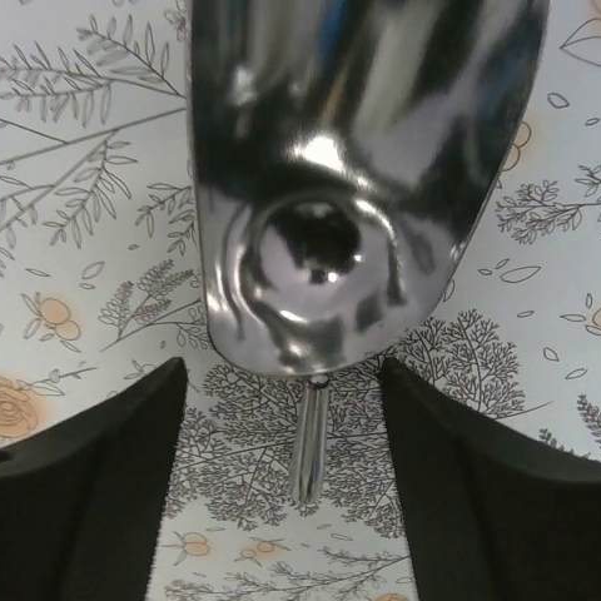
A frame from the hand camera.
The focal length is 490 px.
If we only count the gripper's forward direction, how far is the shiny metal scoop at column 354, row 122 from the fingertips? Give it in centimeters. Approx. 2 centimeters.
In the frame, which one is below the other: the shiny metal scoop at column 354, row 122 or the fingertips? In the frame, the fingertips are below the shiny metal scoop at column 354, row 122.
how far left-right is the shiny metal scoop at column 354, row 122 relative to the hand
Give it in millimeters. That's 16 millimeters to the right.
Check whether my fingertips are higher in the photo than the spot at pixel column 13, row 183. No.
